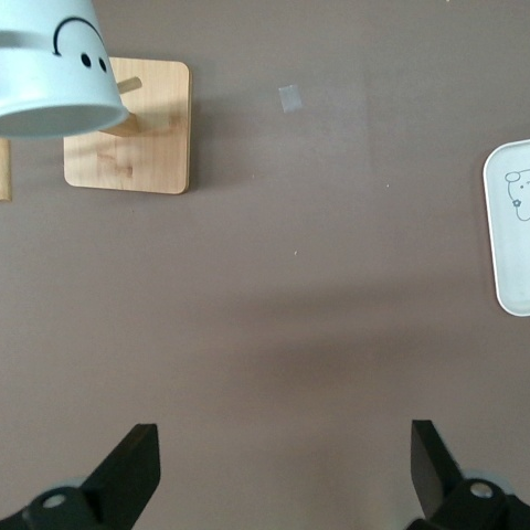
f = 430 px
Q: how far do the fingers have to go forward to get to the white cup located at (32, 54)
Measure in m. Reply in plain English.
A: Looking down the gripper's axis, the fingertips are behind the white cup located at (32, 54) by 0.112 m.
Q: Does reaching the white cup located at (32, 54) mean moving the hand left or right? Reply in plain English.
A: The white cup located at (32, 54) lies to the gripper's left.
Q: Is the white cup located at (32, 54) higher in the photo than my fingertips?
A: Yes.
